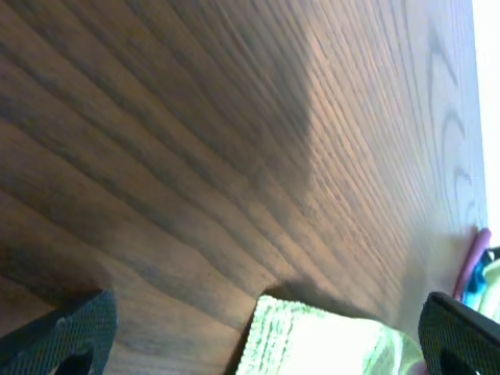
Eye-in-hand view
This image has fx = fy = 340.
[request] Camera distance of the cloth at (306, 340)?
[reply] 18.6 centimetres
[request] Lateral shift needed to align the end effector with the cloth at (306, 340)?
[reply] 2.6 centimetres to the right
[request] Does the hand have to go higher or lower in its camera image to point at the cloth at (306, 340)?
[reply] Down
